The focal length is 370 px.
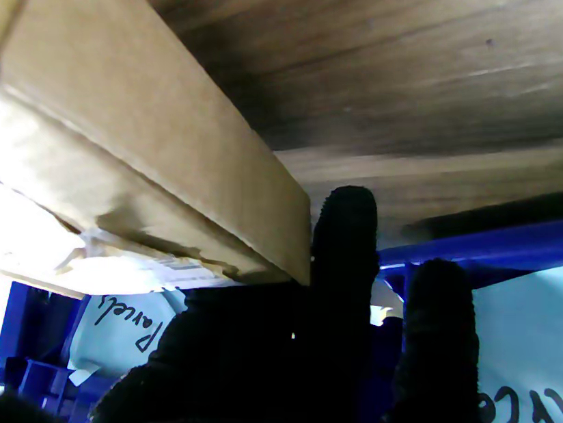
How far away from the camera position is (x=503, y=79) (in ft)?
0.31

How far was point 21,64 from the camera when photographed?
4.0cm

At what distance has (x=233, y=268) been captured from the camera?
9.3cm

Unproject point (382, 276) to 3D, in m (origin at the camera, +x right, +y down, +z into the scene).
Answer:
(0.049, 0.032, 0.193)

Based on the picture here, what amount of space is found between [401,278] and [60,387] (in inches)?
9.42

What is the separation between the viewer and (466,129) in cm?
11.3

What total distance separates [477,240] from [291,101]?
92mm

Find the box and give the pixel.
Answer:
(132,133)

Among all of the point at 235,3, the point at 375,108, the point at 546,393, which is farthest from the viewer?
the point at 546,393

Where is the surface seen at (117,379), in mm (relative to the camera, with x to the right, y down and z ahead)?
(-122, 125, 261)

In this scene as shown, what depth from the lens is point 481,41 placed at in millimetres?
86

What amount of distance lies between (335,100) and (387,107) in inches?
0.56

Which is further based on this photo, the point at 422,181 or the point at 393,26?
the point at 422,181

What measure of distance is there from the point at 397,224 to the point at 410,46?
0.348 ft

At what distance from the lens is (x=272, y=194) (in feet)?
0.32

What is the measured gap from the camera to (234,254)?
86 mm

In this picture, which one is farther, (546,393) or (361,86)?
(546,393)

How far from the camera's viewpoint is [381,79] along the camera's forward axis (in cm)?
9.9
